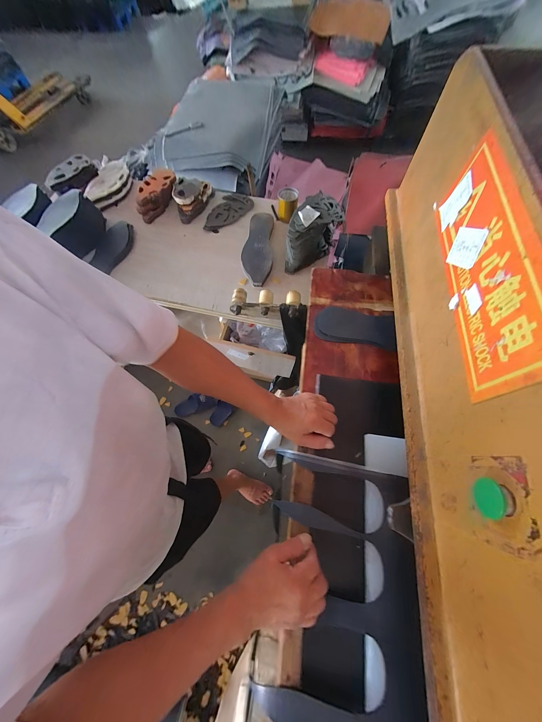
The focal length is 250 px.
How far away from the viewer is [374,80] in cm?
168.0

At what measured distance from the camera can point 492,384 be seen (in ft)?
0.95

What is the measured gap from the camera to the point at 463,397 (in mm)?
341

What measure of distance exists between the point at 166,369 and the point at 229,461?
3.449 ft

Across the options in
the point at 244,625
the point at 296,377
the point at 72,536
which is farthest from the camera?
the point at 296,377

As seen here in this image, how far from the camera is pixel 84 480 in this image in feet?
0.82

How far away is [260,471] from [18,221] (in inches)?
51.04

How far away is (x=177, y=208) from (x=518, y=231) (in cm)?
105.9

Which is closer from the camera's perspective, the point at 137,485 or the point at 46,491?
the point at 46,491

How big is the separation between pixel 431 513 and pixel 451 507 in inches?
1.46

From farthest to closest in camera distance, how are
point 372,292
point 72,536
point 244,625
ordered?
point 372,292 > point 244,625 > point 72,536

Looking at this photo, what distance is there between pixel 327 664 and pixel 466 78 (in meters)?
0.98

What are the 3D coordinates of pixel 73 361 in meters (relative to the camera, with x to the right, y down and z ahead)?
(-0.191, 0.000, 0.242)

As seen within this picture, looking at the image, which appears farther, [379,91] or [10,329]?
[379,91]

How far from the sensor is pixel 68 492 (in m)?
0.23

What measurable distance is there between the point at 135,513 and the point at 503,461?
44.4cm

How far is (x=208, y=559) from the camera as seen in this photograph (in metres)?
1.24

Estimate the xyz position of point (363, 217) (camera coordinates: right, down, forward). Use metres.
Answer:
(0.561, -0.869, 1.521)

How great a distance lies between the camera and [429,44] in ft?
4.85

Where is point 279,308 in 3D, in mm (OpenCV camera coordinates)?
(22, -145, 690)

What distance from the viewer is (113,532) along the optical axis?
28.4 centimetres

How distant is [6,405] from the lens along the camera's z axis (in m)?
0.19

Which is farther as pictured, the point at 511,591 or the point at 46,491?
the point at 511,591
